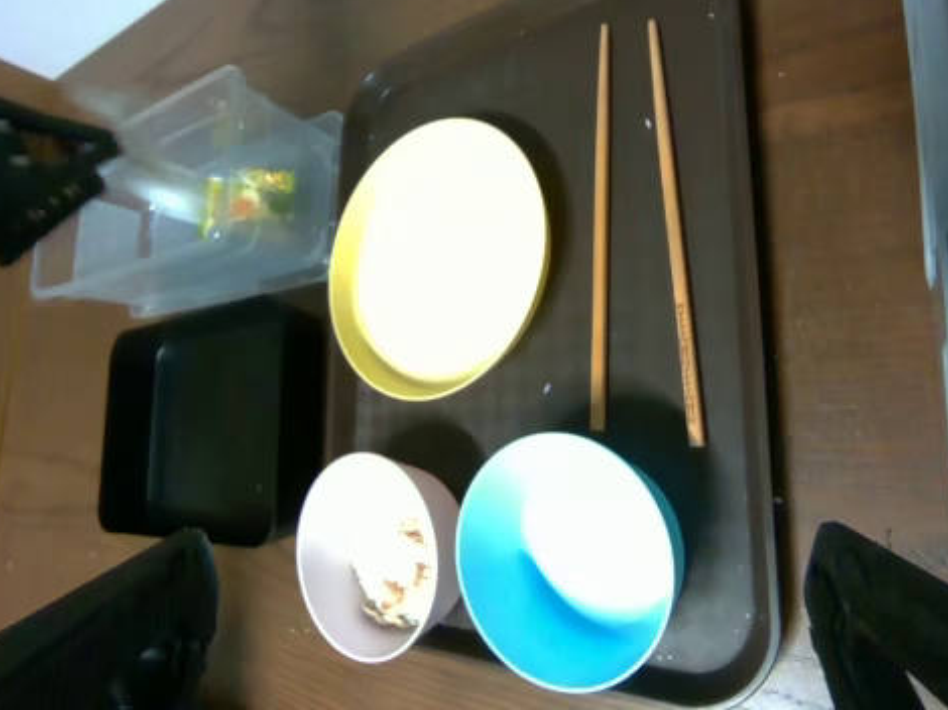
Give the straight-line distance between the light-blue bowl near [569, 545] and the tool tip.
[1] 16.4 centimetres
[2] 45.9 centimetres
[3] 76.8 centimetres
[4] 27.4 centimetres
4
how far till the fingertips are even with the white bowl near [372, 491]
[1] 39.1 centimetres
[2] 82.5 centimetres
[3] 56.8 centimetres
[4] 26.9 centimetres
4
sideways offset the white bowl near [372, 491] vs gripper
[1] 8.2 centimetres left
[2] 8.2 centimetres right
1
